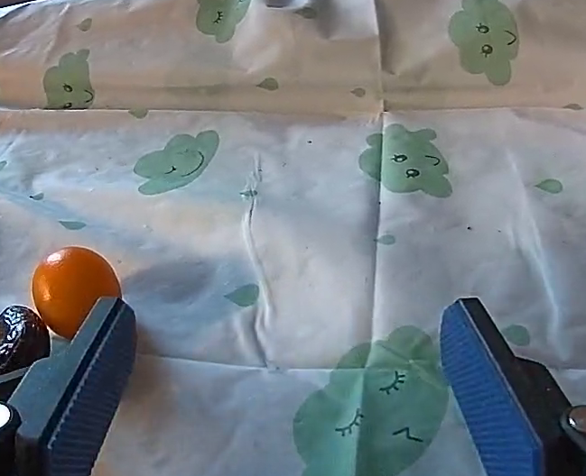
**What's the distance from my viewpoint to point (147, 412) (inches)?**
around 7.2 in

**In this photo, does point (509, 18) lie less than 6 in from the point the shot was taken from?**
no

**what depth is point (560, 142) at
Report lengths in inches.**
around 10.8 in

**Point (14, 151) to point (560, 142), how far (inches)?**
around 13.1 in

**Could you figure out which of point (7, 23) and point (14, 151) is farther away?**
point (7, 23)

